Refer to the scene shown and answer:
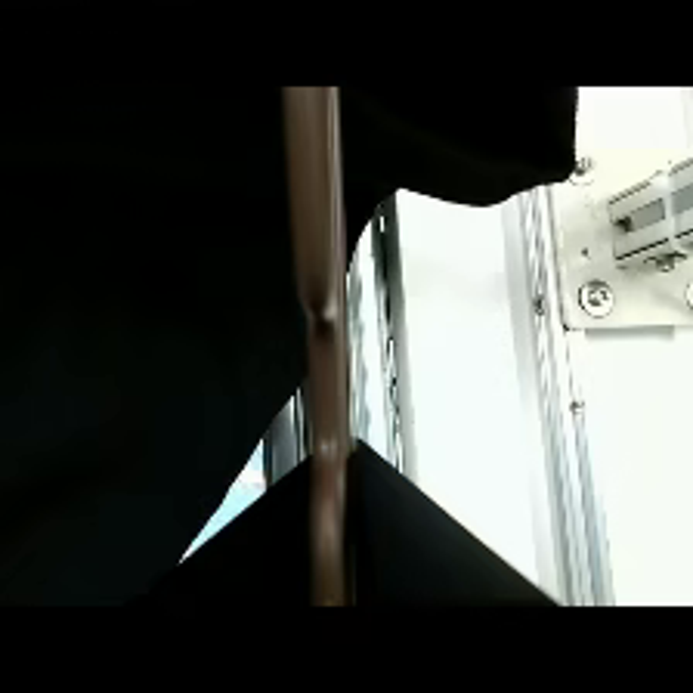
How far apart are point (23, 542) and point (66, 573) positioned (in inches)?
0.77

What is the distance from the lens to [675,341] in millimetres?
413

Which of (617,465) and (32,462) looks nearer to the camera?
(32,462)

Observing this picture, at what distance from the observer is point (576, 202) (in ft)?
1.263

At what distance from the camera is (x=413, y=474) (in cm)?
35.6

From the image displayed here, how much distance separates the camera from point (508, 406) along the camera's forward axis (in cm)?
37.7

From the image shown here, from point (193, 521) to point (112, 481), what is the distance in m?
0.036

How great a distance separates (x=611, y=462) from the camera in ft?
1.274

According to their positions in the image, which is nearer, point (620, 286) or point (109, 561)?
point (109, 561)

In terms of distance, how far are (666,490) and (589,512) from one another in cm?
5.9

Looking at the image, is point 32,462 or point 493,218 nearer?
point 32,462

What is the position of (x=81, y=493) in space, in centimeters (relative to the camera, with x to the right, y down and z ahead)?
(-8.7, 4.9, 27.0)

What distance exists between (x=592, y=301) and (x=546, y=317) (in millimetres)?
24

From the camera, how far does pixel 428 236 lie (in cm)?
37.7

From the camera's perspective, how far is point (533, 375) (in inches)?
15.10

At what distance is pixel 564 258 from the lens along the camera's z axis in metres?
0.379

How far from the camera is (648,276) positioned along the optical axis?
389mm

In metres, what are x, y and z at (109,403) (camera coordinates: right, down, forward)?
(-0.081, 0.017, 0.284)

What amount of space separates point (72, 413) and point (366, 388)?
14.0 centimetres

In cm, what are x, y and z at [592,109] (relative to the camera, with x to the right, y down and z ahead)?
(14.7, -13.6, 40.6)

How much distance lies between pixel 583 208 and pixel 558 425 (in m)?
0.113
